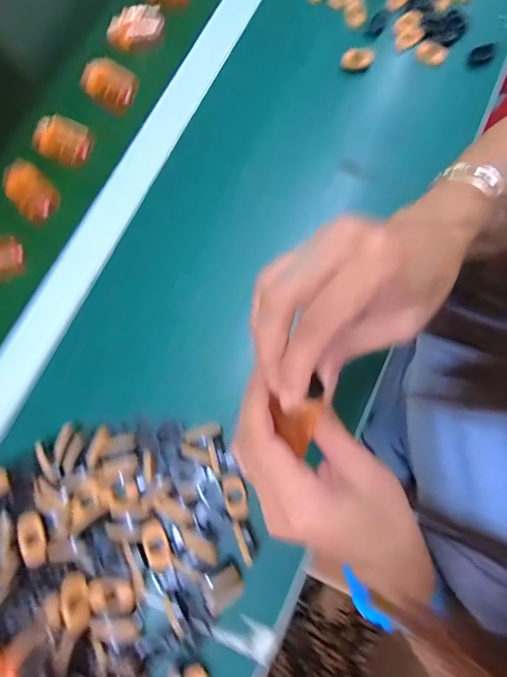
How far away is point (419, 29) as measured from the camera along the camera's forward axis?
0.444m

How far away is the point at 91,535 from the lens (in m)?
0.324

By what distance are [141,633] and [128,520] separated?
0.292 ft

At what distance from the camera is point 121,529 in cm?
32.5

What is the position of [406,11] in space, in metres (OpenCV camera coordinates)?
(0.179, -0.382, 0.452)

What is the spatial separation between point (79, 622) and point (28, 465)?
5.39 inches

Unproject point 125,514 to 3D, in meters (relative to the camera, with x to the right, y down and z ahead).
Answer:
(-0.108, 0.150, 0.329)

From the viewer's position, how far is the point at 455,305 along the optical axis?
221 millimetres

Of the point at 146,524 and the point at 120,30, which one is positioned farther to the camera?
the point at 120,30

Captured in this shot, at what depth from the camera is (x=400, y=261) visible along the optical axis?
16.9 cm

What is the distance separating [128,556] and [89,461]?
3.34 inches

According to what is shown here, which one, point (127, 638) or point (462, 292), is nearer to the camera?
point (462, 292)

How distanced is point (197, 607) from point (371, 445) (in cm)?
23.5

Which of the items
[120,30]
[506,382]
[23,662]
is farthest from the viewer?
[120,30]

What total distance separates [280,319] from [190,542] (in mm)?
243

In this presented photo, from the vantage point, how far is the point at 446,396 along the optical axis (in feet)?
0.697

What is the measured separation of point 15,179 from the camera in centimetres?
39.8

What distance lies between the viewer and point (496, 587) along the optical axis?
0.602ft

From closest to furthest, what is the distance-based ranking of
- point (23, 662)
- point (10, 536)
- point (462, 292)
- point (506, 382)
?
1. point (506, 382)
2. point (462, 292)
3. point (23, 662)
4. point (10, 536)

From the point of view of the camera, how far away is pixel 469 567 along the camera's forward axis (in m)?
0.196

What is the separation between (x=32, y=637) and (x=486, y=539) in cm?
32.9

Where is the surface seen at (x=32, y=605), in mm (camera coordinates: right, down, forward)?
(-173, 210, 304)

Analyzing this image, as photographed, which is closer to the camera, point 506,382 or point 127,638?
point 506,382
